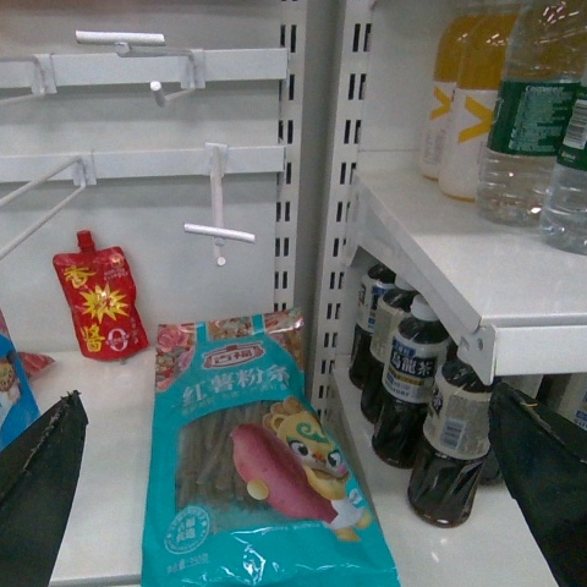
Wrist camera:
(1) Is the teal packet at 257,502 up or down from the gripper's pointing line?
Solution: You'd move down.
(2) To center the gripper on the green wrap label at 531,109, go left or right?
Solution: Should be right.
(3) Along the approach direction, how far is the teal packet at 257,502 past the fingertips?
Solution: Around 19.7 centimetres forward.
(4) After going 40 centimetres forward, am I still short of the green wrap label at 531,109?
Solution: no
